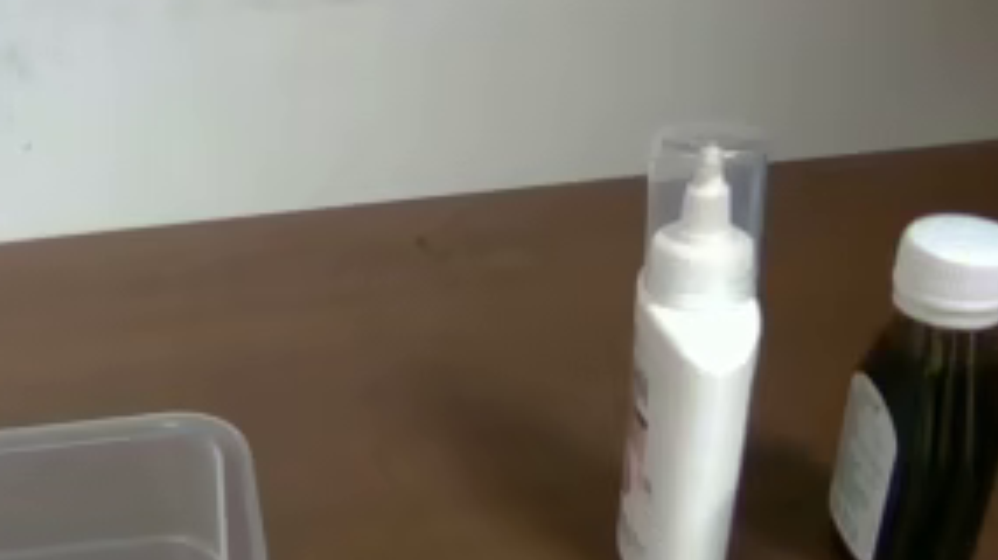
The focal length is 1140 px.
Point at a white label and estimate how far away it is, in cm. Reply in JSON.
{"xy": [870, 439], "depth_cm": 32.5}
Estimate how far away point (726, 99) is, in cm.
62.2
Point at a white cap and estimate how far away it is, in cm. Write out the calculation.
Location: (957, 278)
Opposite edges: (946, 328), (968, 218)
Size in the image = √((968 - 946)² + (328 - 218)²) = 112 px
True size ≈ 3.0 cm
Depth = focal length · true size / size in the image = 1140 · 3.0 / 112 = 30.5 cm
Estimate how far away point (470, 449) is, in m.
0.421
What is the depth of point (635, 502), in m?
0.334
